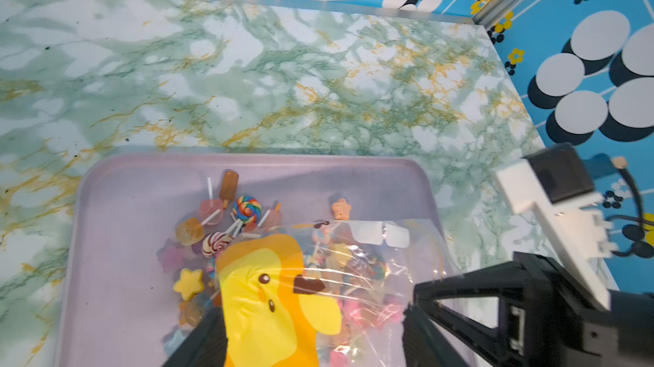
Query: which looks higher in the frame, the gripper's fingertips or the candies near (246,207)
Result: The candies near (246,207).
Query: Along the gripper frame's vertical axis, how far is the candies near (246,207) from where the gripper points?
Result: 7.8 cm down.
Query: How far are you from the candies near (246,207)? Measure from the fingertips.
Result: 20.0 cm.
